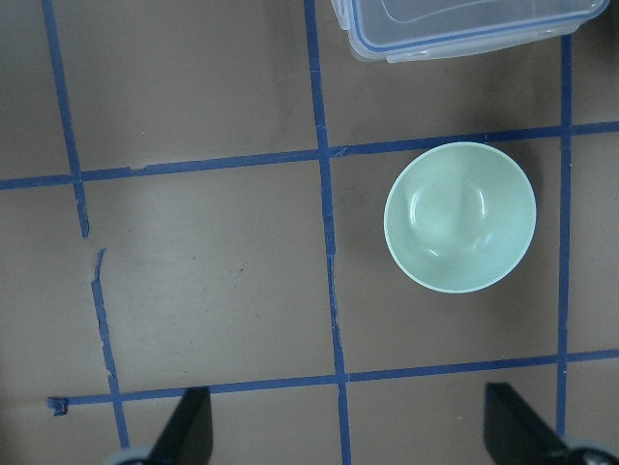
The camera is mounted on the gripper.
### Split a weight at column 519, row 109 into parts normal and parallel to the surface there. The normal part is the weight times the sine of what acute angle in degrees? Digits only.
90

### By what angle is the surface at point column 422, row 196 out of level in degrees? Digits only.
4

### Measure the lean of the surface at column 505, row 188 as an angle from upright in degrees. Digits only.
26

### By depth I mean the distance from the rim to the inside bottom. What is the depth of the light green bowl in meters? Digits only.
0.051

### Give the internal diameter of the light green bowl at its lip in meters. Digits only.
0.128

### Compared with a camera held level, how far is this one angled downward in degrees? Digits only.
79

